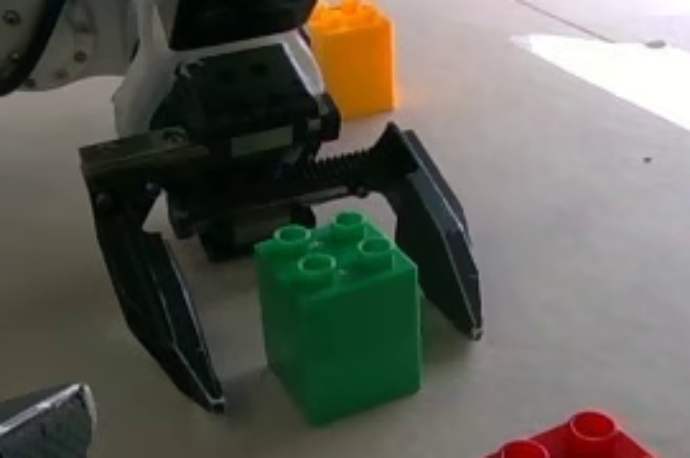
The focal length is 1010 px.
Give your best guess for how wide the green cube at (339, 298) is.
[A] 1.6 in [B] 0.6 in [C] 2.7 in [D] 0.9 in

[A] 1.6 in

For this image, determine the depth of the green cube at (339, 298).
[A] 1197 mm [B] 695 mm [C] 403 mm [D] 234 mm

[D] 234 mm

